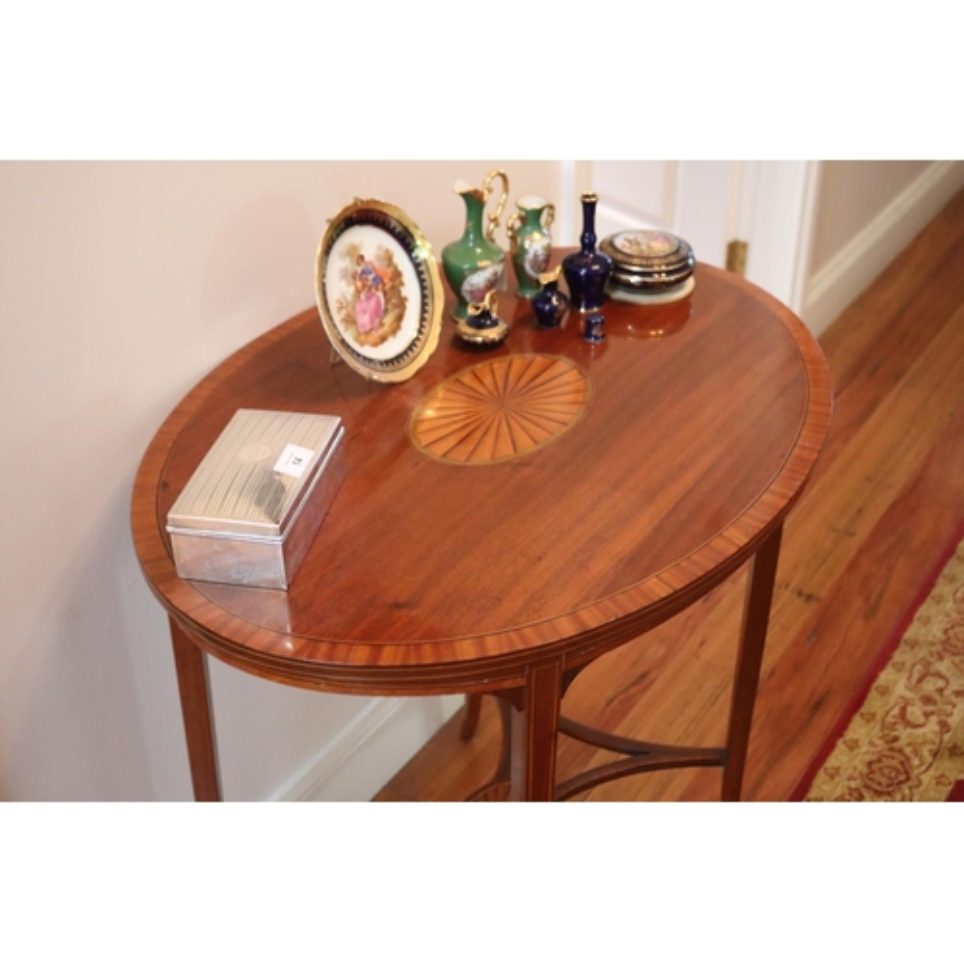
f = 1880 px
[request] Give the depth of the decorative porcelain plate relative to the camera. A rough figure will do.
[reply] 1.5 meters
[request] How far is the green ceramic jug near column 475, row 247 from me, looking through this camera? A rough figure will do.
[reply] 1.6 meters
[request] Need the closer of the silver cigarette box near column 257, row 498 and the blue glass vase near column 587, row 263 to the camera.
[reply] the silver cigarette box
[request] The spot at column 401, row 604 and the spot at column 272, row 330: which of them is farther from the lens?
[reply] the spot at column 272, row 330
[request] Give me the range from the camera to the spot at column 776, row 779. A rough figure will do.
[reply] 1.9 meters
